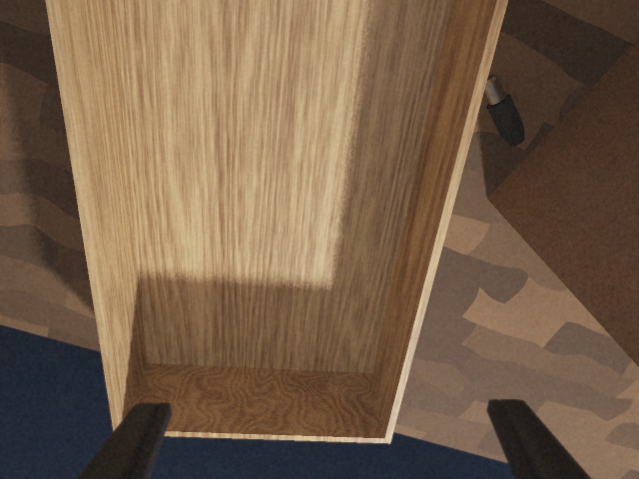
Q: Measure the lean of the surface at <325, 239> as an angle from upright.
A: 90°
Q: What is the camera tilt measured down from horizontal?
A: 61°
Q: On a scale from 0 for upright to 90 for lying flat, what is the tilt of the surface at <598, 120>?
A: 0°
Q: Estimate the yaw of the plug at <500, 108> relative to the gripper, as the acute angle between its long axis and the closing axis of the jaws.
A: 57°
